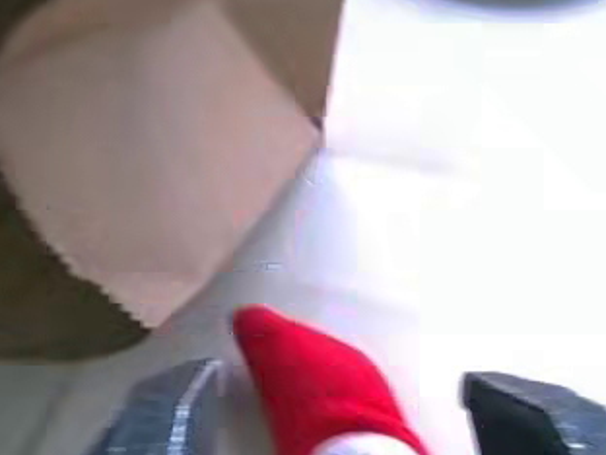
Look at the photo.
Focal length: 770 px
### Guess how far the spot at pixel 309,162 is from the lens. Tell me briefly.
About 263 millimeters from the camera.

### Tell me the distance from the viewpoint to the spot at pixel 292,53. Tell me briefly.
That's 227 millimeters.

### Say the depth of the spot at pixel 511,352. Tell me briefly.
Roughly 211 millimeters from the viewpoint.

### Identify whichever of the spot at pixel 272,245 and the spot at pixel 356,442 lies farther from the camera. Tell me briefly.
The spot at pixel 272,245 lies farther out.

### Work out how far the spot at pixel 342,302 is from the camera's viewpoint. Tell me briefly.
About 220 millimeters.

### How far does the spot at pixel 230,45 lie from the point of view of this shot? Tell me briefly.
Looks like 199 millimeters.

### How far do you reckon the spot at pixel 511,352 is from the spot at pixel 309,162? Tell me briefly.
That's roughly 94 millimeters.

